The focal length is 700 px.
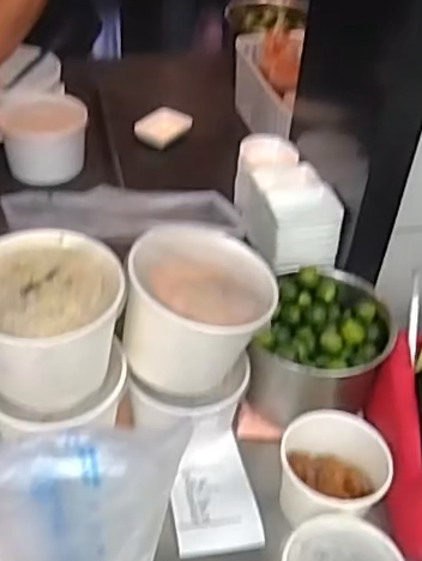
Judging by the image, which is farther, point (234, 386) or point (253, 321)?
point (234, 386)

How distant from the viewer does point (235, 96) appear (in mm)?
1151

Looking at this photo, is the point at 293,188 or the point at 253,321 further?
the point at 293,188

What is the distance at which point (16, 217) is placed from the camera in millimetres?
645

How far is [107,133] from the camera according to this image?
3.492 feet

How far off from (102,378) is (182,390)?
3.06 inches

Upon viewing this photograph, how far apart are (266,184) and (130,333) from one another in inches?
10.93

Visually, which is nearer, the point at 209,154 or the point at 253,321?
the point at 253,321

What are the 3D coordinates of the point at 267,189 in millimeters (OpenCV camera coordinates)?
(65, -104, 806)

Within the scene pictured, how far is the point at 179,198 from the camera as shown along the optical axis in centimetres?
69.5

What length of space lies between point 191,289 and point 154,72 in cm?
69.0

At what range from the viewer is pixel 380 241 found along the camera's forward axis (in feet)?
2.583

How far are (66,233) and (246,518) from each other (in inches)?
12.22

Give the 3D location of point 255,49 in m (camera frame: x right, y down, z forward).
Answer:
(0.069, -0.354, 1.081)

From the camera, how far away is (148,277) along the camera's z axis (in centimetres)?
61.0

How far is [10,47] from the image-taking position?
992 millimetres

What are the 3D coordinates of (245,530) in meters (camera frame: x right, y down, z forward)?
(0.031, 0.229, 0.643)

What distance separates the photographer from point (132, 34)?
6.581 feet

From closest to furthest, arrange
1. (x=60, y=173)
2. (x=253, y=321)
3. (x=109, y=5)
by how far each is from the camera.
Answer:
(x=253, y=321) < (x=60, y=173) < (x=109, y=5)

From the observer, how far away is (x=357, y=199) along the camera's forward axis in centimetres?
77.4

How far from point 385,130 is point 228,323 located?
268 millimetres

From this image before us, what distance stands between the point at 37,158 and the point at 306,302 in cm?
42.5

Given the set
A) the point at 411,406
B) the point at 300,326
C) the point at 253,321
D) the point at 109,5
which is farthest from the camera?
the point at 109,5
